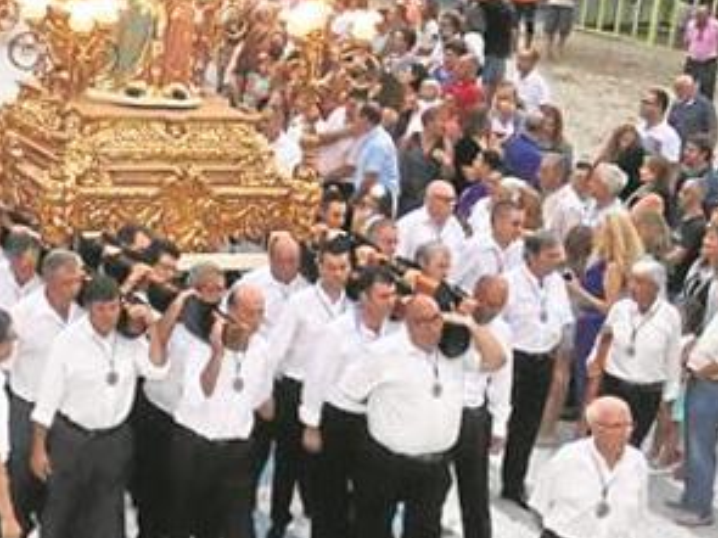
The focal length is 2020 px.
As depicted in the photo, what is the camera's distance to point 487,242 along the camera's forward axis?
12721 millimetres

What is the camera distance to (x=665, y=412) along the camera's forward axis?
1325 cm

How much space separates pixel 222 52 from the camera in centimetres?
1650

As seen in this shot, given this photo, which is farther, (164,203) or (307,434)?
(164,203)

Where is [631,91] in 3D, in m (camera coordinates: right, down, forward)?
(3.57, -2.33, 27.55)

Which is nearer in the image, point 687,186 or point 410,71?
point 687,186

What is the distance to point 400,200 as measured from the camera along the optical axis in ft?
50.5

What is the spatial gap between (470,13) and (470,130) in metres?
7.99

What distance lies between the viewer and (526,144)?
1625 centimetres

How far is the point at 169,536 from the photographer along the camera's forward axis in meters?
10.1

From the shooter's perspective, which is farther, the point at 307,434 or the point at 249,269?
the point at 249,269

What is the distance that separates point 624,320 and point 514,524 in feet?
4.40

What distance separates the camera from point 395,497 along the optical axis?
10.2 meters

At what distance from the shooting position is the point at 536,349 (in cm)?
1196

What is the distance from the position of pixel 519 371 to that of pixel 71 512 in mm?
3196

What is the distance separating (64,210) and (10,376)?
8.21 ft

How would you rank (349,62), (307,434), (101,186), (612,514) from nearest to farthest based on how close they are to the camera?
(612,514) < (307,434) < (101,186) < (349,62)

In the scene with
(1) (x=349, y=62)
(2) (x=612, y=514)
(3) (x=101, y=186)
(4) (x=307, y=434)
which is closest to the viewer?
(2) (x=612, y=514)

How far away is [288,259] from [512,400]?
193 centimetres

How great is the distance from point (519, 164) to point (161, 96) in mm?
3423

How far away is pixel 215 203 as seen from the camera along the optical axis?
44.3 feet

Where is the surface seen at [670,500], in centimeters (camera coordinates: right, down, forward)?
(191, 143, 1271)

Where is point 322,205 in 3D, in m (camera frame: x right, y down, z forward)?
(-0.25, -0.42, 13.48)
